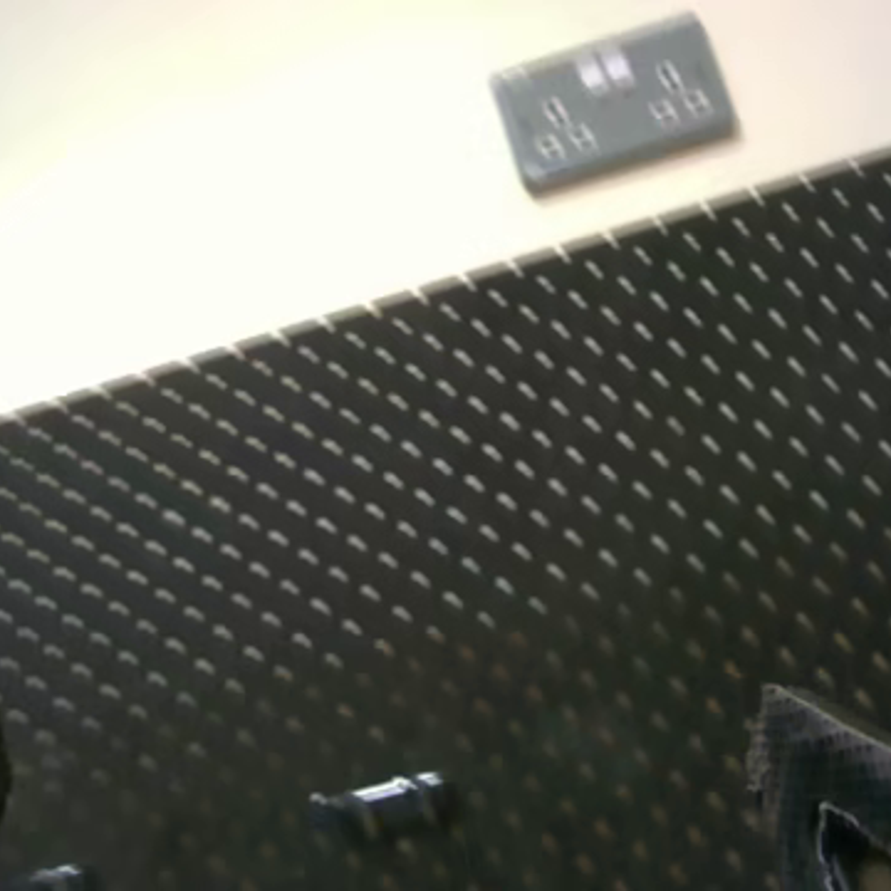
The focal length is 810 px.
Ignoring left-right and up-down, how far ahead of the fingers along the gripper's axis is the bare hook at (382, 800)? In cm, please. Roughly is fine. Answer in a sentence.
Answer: The along-axis distance from the fingertips to the bare hook at (382, 800) works out to 19 centimeters.
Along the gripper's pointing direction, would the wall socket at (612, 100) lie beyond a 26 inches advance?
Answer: no
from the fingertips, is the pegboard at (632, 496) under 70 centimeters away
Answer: yes
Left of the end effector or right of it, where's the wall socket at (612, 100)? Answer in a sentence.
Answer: To grasp the wall socket at (612, 100), the jaws have to slide right.
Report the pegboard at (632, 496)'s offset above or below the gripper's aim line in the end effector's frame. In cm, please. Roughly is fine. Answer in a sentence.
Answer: The TCP, moving up or down in the gripper frame to center on the pegboard at (632, 496), needs to go 13 centimeters down.
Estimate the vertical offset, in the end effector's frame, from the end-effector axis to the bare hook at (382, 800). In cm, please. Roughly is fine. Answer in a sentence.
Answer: The gripper's vertical error to the bare hook at (382, 800), expressed in its own frame, is 25 centimeters down.
